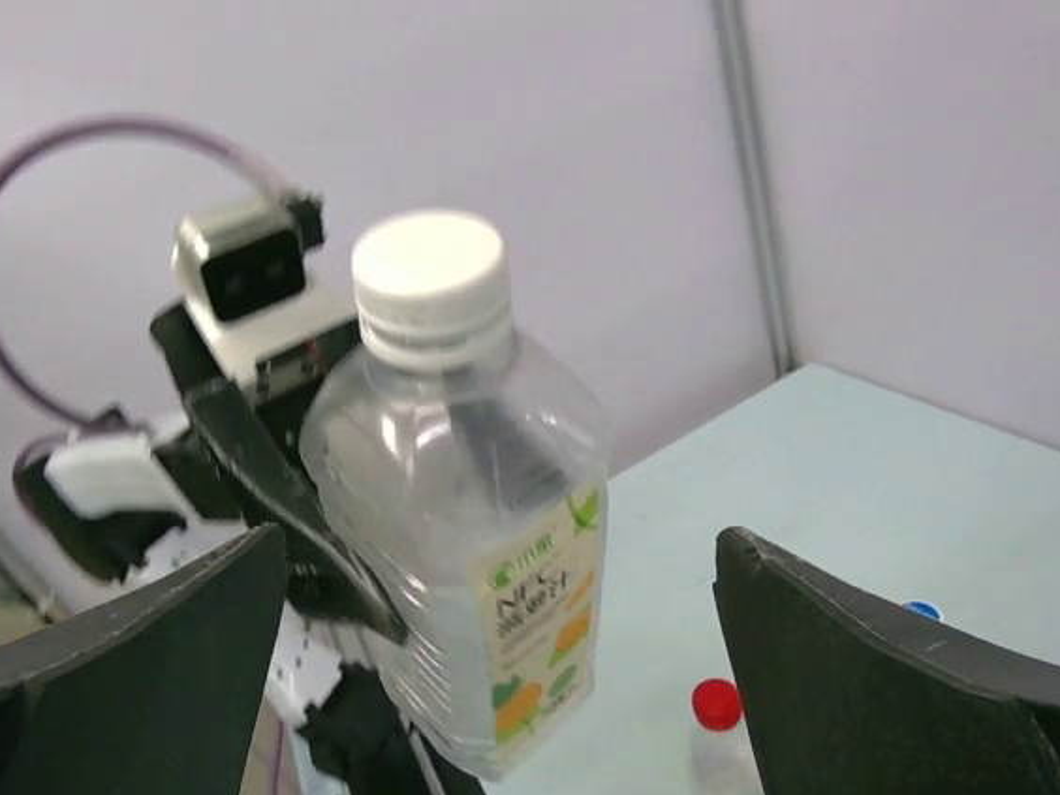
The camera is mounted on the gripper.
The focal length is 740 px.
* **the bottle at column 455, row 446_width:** 8.5 cm
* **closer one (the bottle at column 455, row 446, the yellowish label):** the bottle
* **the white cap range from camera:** 17.6 cm
